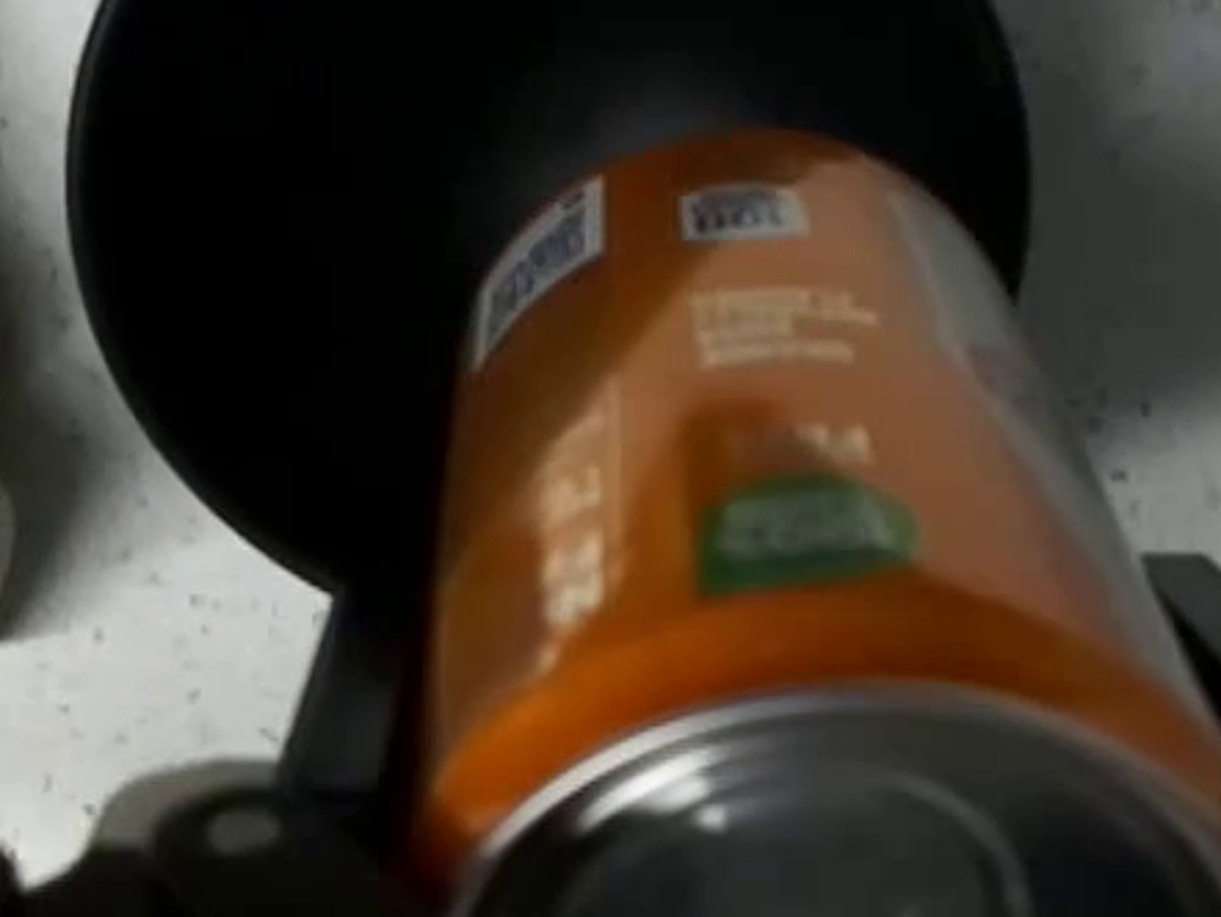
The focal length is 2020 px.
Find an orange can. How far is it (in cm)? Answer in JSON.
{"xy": [827, 741], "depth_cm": 12.4}
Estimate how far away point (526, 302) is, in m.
0.187
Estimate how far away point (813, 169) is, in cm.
18.9
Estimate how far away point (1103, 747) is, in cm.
12.4
